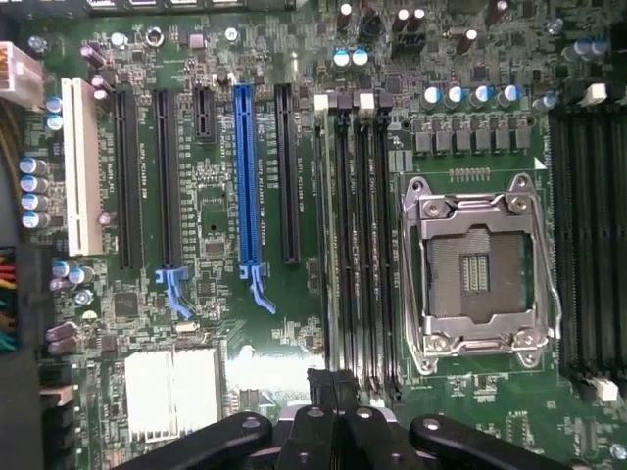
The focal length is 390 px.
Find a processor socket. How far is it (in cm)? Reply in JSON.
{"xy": [475, 254], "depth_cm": 19.9}
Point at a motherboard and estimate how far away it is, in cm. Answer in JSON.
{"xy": [272, 195], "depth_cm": 19.9}
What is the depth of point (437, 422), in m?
0.093
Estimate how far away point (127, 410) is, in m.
0.199
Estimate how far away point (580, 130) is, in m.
0.200
